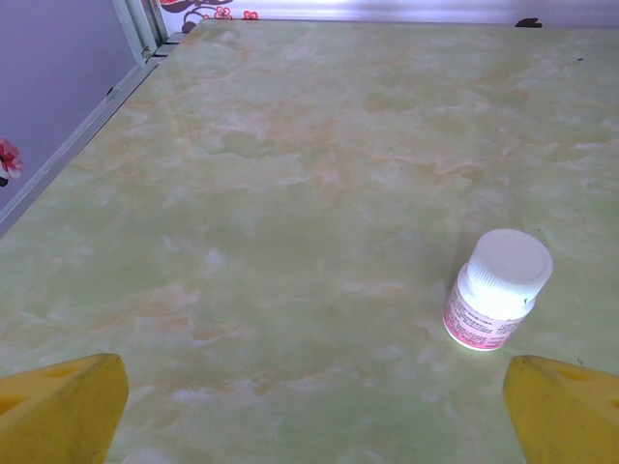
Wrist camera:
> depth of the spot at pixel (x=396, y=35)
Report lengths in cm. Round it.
37 cm
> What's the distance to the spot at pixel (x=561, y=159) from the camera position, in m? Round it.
0.24 m
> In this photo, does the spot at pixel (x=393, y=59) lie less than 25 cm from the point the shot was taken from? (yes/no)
No
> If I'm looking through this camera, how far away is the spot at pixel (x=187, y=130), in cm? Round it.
28 cm
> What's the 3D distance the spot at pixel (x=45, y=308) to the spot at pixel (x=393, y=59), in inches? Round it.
13 in
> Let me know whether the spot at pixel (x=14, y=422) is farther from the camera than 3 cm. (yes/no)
Yes
